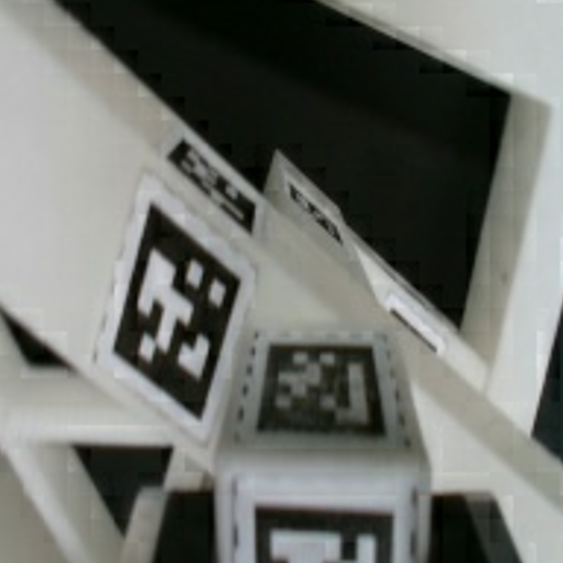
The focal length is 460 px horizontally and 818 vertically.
Measured from the camera, pixel [98, 262] is 10.3 centimeters away.
Along the viewing axis, pixel [529, 186] lies beyond pixel [30, 1] by 5.6 centimeters.
Pixel [285, 10] and pixel [453, 7] differ in depth, and the closer of them is pixel [453, 7].
